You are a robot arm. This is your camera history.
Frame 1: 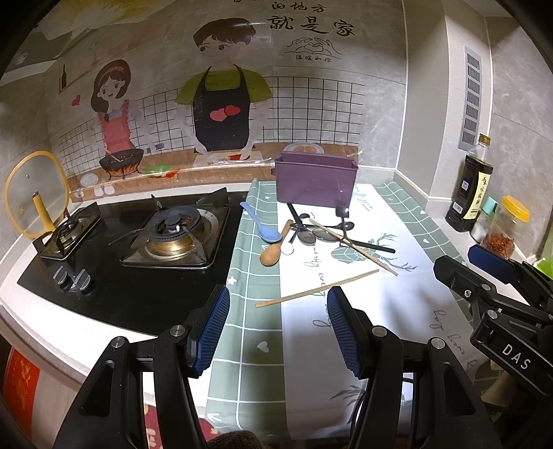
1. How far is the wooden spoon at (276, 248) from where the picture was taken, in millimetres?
approximately 364 mm
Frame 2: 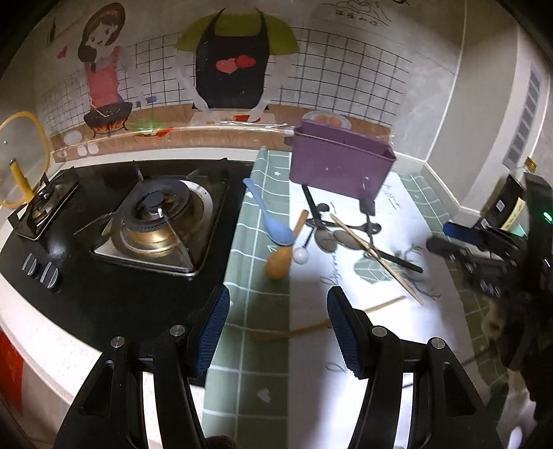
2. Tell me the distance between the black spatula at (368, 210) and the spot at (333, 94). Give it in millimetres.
approximately 271 mm
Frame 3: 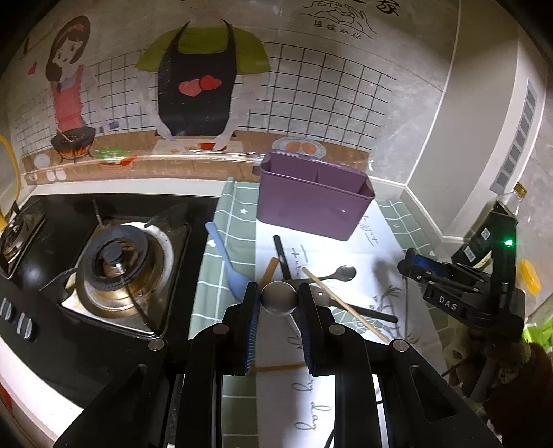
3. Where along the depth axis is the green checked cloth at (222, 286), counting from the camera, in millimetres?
approximately 266 mm
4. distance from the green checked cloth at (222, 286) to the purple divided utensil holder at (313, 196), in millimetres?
approximately 190 mm
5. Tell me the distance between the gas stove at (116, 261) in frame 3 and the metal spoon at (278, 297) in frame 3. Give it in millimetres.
approximately 245 mm
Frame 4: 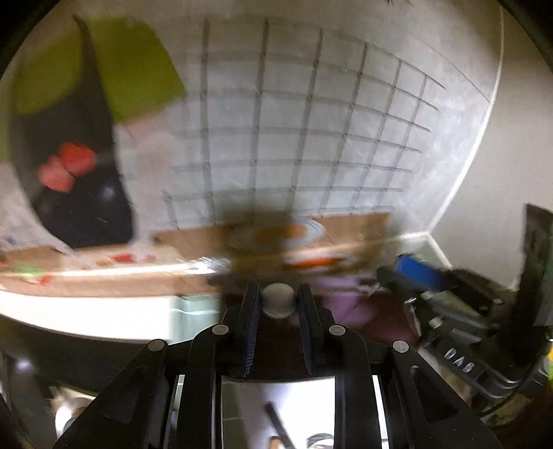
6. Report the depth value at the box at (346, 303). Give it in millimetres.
approximately 191 mm
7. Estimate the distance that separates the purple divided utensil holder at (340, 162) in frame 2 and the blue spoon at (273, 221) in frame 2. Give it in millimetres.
approximately 162 mm
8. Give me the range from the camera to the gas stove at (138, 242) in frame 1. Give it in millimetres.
approximately 376 mm
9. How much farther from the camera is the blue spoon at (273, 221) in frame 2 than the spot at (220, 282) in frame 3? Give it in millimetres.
42 mm
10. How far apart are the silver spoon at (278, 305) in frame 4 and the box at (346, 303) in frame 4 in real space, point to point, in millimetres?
approximately 106 mm
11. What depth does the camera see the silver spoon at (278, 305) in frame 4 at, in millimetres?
approximately 113 mm
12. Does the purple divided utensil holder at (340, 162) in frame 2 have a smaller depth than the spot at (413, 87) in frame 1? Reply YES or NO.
YES
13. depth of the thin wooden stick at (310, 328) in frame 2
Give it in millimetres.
approximately 218 mm
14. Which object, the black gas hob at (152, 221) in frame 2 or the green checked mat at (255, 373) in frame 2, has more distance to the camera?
the black gas hob
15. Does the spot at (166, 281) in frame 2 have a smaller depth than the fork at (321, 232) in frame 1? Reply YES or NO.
YES
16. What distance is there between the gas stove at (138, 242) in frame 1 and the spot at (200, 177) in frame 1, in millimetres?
approximately 298 mm
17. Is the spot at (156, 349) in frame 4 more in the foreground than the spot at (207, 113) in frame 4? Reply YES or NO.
YES
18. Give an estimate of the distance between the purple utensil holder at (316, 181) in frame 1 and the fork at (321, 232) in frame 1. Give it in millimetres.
approximately 123 mm
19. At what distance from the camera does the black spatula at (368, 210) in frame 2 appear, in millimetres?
approximately 370 mm
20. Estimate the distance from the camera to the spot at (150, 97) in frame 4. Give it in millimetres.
approximately 109 mm
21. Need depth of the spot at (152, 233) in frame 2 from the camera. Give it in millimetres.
approximately 254 mm
